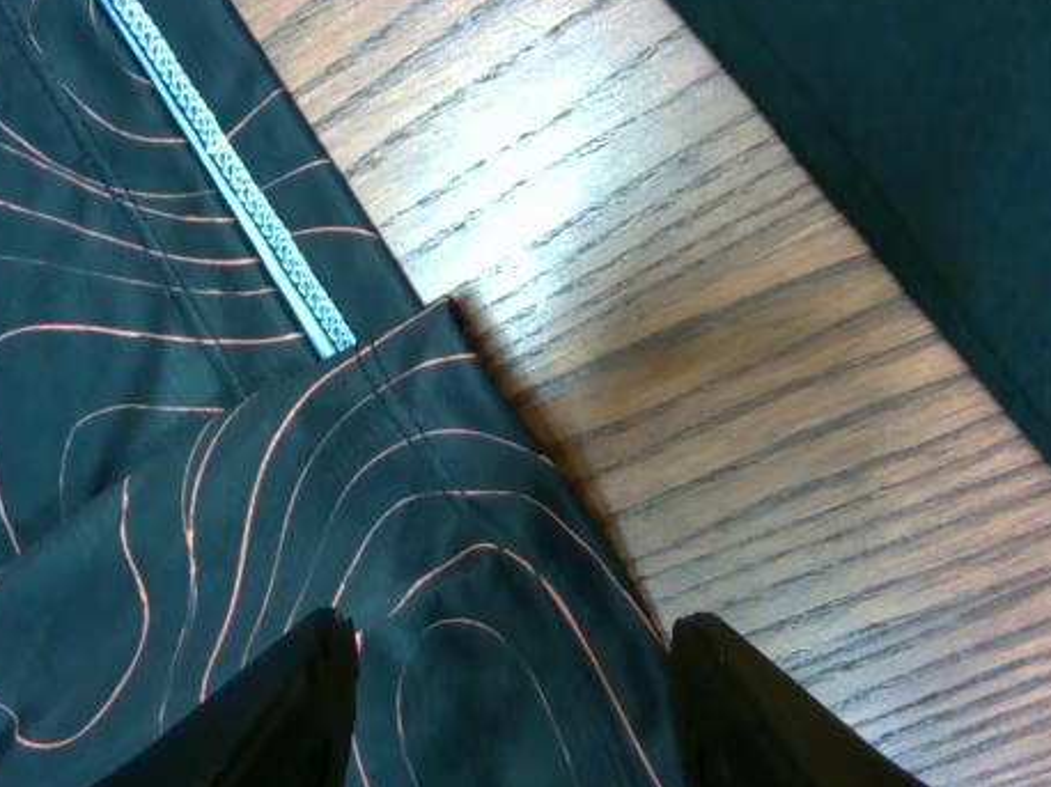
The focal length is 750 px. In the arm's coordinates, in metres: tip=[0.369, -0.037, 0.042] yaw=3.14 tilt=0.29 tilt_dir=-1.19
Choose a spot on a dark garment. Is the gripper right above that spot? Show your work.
Dark garment: pixel (1003, 104)
Where the gripper would land: (537, 526)
Error right in the image ≈ 0.075 m
Error up in the image ≈ 0.074 m
Image right, in the arm's axes = (cos(yaw), sin(yaw)) = (cos(3.14), sin(3.14)) = (-1.000, 0.002)
Image up, in the arm's axes = (-sin(yaw), cos(yaw)) = (-0.002, -1.000)
Move = error right × image right + error up × image up = 0.075 × (-1.000, 0.002) + 0.074 × (-0.002, -1.000) = (-0.075, -0.074) m
Target = tip + move = (0.369, -0.037) + (-0.075, -0.074) = (0.294, -0.111) m
Distance to move = √((-0.075)² + (-0.074)²) = 0.105 m
Lined up (within 0.02 m)? 0.105 ≥ 0.02, so no
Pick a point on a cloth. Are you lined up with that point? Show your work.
Cloth: pixel (95, 482)
Where the gripper would land: (537, 526)
Error right in the image ≈ -0.094 m
Error up in the image ≈ 0.003 m
Image right, in the arm's axes = (cos(yaw), sin(yaw)) = (cos(3.14), sin(3.14)) = (-1.000, 0.002)
Image up, in the arm's axes = (-sin(yaw), cos(yaw)) = (-0.002, -1.000)
Move = error right × image right + error up × image up = -0.094 × (-1.000, 0.002) + 0.003 × (-0.002, -1.000) = (0.094, -0.003) m
Target = tip + move = (0.369, -0.037) + (0.094, -0.003) = (0.463, -0.040) m
Distance to move = √(0.094² + (-0.003)²) = 0.094 m
Lined up (within 0.02 m)? 0.094 ≥ 0.02, so no
